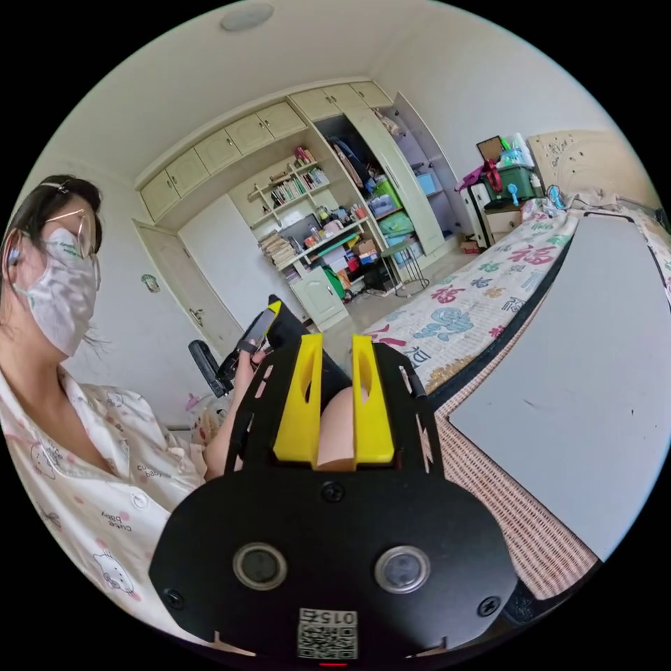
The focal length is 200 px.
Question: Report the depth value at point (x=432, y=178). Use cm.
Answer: 215.6 cm

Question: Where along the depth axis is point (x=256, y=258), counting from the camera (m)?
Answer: 2.721 m

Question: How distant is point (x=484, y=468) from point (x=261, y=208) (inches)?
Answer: 134.7 in

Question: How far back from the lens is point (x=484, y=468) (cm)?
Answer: 20.4 cm

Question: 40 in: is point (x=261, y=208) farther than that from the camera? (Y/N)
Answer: Y

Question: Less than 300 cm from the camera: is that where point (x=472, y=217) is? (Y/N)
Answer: Y

